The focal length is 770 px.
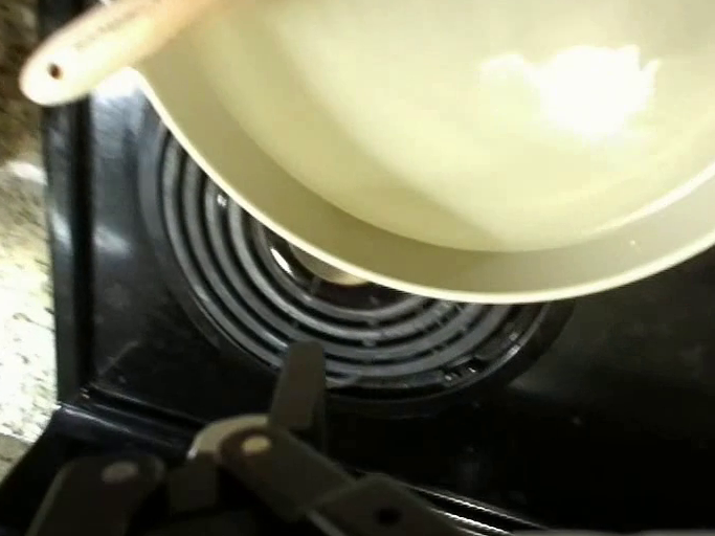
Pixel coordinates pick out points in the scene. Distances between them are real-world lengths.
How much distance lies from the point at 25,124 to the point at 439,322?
280mm

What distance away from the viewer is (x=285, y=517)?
0.097 metres

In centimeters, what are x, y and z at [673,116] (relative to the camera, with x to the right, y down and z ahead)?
(13.5, -6.5, 32.6)

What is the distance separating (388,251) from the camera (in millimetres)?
346

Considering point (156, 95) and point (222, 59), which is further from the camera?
point (222, 59)

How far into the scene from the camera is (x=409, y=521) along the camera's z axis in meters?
0.090

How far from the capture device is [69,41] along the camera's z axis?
11.42 inches

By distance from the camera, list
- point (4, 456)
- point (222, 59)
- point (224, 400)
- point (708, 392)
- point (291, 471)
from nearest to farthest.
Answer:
point (291, 471) < point (222, 59) < point (708, 392) < point (224, 400) < point (4, 456)

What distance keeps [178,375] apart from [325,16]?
23.5cm

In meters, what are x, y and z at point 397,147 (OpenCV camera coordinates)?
(0.019, -0.056, 0.356)

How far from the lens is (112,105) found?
1.299 ft

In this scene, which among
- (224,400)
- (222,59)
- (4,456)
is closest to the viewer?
(222,59)

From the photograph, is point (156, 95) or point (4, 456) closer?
point (156, 95)

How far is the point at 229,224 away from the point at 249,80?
7.9 cm

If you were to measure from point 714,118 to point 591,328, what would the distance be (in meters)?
0.122

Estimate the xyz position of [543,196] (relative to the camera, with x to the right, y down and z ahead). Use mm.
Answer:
(84, -32, 344)

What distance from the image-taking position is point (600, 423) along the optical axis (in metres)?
0.415

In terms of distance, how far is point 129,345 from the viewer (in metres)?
0.467

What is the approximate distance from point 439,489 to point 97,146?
277 millimetres

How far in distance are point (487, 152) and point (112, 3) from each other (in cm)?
16.6

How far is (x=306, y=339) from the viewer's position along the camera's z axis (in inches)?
16.52

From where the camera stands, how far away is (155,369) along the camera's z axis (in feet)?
1.542
